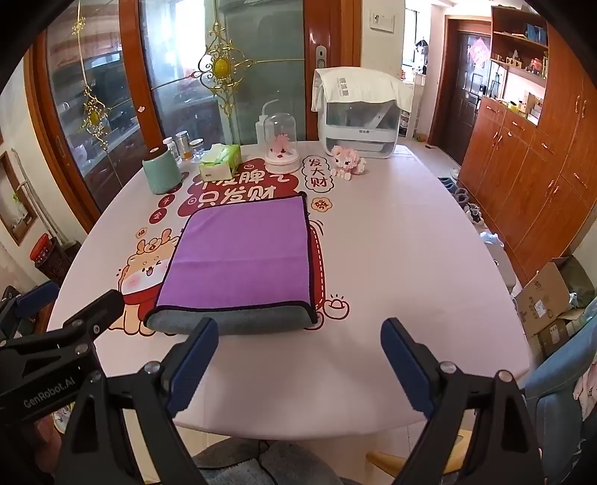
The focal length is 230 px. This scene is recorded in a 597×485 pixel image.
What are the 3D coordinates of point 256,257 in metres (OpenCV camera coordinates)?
(-0.081, 0.003, 0.427)

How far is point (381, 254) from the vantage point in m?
0.43

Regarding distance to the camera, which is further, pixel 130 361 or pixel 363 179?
pixel 363 179

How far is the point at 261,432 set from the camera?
9.38 inches

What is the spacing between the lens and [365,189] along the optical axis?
0.57 m

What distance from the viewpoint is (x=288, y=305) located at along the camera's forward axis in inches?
13.63

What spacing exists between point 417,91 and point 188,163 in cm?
332.3

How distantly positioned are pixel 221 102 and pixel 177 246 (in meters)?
0.61

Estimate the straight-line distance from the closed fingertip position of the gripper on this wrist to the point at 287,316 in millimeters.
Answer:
209

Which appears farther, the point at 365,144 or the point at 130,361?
the point at 365,144

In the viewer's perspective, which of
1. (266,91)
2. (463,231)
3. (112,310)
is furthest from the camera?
(266,91)

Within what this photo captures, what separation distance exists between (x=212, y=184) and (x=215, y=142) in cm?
35.1

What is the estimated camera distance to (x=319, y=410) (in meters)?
0.26

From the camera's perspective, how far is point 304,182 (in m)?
0.60

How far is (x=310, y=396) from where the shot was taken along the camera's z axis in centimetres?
27.2

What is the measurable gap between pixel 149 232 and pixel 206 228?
0.18 meters

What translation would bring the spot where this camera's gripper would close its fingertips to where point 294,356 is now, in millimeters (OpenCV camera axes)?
(-7, 109, 182)

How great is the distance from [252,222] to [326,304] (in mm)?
246

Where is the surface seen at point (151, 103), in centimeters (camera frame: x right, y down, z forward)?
(-58.3, -60.1, 60.5)

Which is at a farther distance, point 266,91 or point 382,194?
point 266,91

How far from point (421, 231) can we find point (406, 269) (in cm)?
13.0

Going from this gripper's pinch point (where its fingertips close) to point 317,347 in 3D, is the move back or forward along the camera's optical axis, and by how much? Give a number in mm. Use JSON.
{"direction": "forward", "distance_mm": 190}

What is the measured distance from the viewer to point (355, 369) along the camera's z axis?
0.29 metres

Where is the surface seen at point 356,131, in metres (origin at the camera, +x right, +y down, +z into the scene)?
(0.174, -0.379, 0.604)

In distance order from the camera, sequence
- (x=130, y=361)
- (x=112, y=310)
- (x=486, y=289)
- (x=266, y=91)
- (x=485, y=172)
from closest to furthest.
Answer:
(x=112, y=310), (x=130, y=361), (x=486, y=289), (x=266, y=91), (x=485, y=172)

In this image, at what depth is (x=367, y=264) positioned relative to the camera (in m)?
0.41

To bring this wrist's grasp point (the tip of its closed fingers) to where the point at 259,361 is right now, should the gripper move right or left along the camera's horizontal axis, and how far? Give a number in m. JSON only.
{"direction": "left", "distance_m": 0.060}
